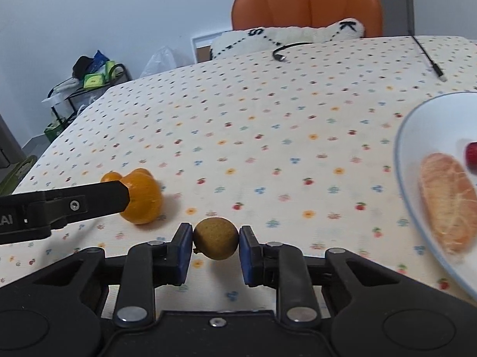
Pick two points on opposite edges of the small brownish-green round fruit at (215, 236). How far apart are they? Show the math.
True span ≈ 1.9 cm
Opposite edges: (215, 217), (215, 260)
Span in the image = 260 − 217 = 43 px
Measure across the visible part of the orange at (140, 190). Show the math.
True span ≈ 4.2 cm
Opposite edges: (140, 170), (141, 223)
Span in the image = √((141 − 140)² + (223 − 170)²) = 53 px
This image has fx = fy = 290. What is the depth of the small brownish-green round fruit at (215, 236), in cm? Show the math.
Depth = focal length × true span ÷ span in the image = 290 × 1.9 ÷ 43 = 12.8 cm
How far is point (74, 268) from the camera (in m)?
0.078
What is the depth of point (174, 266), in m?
0.091
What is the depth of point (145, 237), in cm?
21.3
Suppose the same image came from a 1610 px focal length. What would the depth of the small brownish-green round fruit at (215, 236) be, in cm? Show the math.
Depth = focal length × true span ÷ span in the image = 1610 × 1.9 ÷ 43 = 71.1 cm
